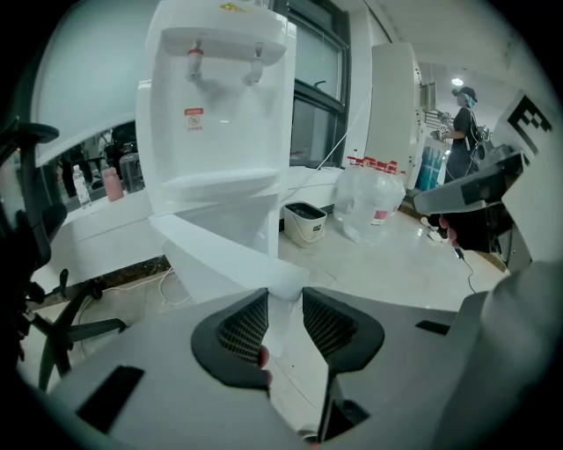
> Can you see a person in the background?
Yes, someone in dark clothes and a cap is on the right.
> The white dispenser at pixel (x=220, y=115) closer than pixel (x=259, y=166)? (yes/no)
yes
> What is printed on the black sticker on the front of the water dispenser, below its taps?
The sticker is red, not black; its text is too small to read.
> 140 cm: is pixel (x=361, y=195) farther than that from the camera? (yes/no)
no
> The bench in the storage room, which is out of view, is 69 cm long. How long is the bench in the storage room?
69 cm
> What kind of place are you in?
Indoors, in a room with a pale floor
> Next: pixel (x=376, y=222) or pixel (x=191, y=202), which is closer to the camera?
pixel (x=191, y=202)
